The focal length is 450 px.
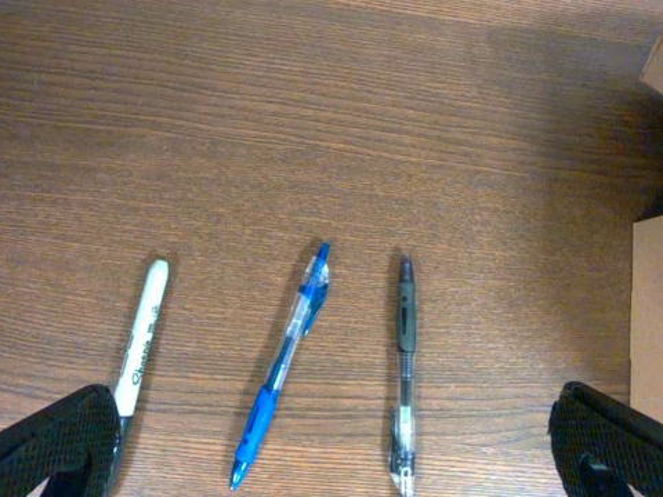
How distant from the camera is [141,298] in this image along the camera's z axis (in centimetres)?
26.2

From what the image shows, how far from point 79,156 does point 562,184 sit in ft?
1.000

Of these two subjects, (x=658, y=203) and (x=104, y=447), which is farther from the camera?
(x=658, y=203)

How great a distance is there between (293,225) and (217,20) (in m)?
0.146

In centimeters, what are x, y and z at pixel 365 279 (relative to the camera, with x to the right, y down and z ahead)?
(2.1, 1.9, 27.2)

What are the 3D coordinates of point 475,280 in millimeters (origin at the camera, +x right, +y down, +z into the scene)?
(90, 20, 276)

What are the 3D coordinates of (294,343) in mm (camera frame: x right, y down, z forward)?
(-21, 54, 258)

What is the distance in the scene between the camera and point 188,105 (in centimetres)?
28.2

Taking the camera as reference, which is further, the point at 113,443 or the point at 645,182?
the point at 645,182

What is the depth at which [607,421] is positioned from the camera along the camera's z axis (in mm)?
76

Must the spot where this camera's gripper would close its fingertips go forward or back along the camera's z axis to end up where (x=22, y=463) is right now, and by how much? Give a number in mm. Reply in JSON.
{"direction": "back", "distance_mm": 26}

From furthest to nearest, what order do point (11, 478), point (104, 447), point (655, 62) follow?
point (655, 62) > point (104, 447) > point (11, 478)

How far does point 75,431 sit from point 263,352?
0.595 ft

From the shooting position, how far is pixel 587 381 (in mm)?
270

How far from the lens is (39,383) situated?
0.252 meters

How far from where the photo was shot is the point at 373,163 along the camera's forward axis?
28.4 cm

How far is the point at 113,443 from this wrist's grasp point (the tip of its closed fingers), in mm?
49

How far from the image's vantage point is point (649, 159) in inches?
11.65

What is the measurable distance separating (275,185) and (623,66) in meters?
0.256

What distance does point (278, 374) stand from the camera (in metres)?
0.252

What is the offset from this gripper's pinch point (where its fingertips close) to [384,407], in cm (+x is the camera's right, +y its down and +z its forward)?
(3.0, 5.9, 16.6)

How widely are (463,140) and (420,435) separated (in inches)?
7.30

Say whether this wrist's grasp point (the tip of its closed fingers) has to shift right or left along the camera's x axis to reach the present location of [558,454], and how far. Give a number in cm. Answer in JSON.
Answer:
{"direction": "right", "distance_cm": 4.6}

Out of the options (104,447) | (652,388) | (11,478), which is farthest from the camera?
(652,388)

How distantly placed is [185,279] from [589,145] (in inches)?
10.79

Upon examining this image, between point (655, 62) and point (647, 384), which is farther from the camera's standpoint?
point (655, 62)

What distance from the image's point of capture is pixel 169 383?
0.256 metres
